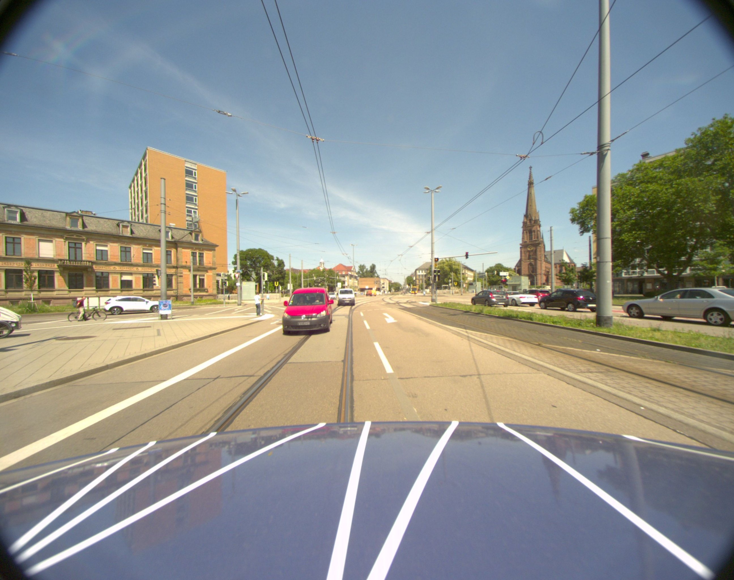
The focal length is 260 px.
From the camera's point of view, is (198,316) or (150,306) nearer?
(198,316)

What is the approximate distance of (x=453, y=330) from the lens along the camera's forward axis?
33.2ft

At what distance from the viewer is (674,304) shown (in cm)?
1128

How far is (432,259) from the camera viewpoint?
31070 mm

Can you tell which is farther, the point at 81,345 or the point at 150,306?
the point at 150,306

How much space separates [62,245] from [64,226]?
2.68 meters

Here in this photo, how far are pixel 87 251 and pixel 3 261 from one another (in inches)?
293

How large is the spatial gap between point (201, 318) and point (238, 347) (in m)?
12.7

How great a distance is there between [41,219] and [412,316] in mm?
52780

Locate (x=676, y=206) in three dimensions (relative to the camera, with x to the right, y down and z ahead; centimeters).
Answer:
(3436, -967, 2879)

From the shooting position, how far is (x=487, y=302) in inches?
850

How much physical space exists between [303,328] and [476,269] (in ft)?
235

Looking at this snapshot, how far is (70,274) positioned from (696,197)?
77064 millimetres

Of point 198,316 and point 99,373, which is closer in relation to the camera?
point 99,373

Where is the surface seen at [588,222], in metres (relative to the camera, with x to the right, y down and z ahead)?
(33.09, -10.54, 38.83)

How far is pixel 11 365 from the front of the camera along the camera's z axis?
19.8 ft

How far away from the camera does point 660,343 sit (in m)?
6.73

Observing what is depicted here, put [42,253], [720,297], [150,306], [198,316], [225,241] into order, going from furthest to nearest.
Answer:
[225,241] → [42,253] → [150,306] → [198,316] → [720,297]

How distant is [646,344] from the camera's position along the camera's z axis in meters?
6.75

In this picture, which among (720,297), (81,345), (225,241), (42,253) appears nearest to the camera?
(81,345)

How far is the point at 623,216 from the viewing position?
122 ft

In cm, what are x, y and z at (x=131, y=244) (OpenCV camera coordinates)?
(-3787, -772, 4122)

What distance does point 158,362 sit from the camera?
6.79 m
